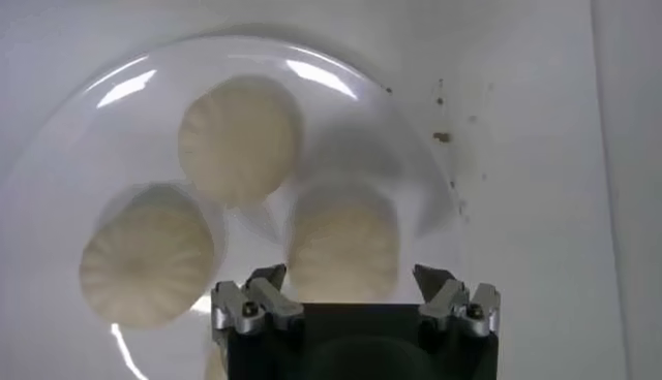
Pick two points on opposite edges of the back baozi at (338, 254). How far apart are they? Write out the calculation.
Real size ≈ 7.9 cm
Opposite edges: (289, 254), (397, 254)
Size in pixels = 397 - 289 = 108 px
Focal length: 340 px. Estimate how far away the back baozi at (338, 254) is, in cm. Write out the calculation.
Depth = focal length * real size / size in pixels = 340 * 7.9 / 108 = 24.9 cm
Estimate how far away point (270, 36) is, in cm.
25.6
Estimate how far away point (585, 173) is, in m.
0.287
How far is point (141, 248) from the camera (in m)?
0.223
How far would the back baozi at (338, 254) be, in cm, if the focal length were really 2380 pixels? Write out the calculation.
Depth = focal length * real size / size in pixels = 2380 * 7.9 / 108 = 174.1 cm
